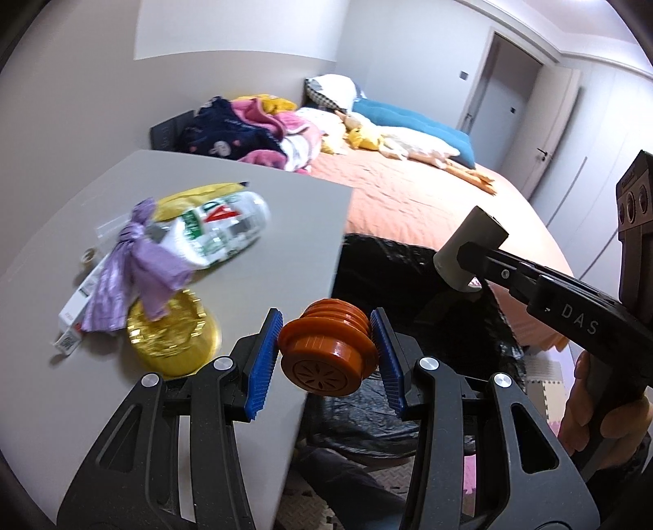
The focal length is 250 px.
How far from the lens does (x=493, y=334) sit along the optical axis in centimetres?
38.5

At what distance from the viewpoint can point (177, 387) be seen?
6.7 cm

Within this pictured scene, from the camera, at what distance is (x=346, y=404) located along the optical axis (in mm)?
438

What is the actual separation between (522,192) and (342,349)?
10.050ft

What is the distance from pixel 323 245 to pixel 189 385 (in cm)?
24.8

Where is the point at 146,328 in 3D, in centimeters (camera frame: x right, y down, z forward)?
(-14.1, 5.4, 15.2)

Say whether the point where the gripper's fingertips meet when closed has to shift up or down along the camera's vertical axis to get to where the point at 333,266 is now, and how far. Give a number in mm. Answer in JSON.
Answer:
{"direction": "up", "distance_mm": 26}

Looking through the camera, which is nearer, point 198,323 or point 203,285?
point 198,323

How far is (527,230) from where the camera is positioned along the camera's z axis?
3.817 feet

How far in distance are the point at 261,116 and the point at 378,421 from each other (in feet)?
2.461

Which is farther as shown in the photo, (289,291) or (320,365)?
(289,291)

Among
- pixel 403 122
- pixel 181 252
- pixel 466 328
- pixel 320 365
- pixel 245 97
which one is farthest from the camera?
pixel 403 122

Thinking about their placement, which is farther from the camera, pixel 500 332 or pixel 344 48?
pixel 344 48

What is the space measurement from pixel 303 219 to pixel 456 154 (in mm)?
1535

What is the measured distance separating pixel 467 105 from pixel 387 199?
2.415 m

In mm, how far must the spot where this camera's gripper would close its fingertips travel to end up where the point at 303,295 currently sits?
119

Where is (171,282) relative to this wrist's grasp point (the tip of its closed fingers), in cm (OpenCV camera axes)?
(-11.0, -1.8, 2.2)

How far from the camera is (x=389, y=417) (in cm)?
42.3

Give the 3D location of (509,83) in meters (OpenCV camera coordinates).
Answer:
(2.984, -2.896, 2.547)

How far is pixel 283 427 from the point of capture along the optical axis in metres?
0.157

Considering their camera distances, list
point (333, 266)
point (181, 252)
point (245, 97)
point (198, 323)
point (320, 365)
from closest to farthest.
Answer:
point (320, 365)
point (198, 323)
point (181, 252)
point (333, 266)
point (245, 97)

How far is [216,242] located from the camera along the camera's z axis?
236mm

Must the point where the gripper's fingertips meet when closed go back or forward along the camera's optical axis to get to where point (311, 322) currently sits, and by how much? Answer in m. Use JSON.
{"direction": "back", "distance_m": 0.037}

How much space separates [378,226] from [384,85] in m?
2.334

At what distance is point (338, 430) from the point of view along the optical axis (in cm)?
24.0

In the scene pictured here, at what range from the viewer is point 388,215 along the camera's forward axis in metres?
0.931

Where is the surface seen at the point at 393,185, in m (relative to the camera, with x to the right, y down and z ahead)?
(0.300, -0.339, 1.109)
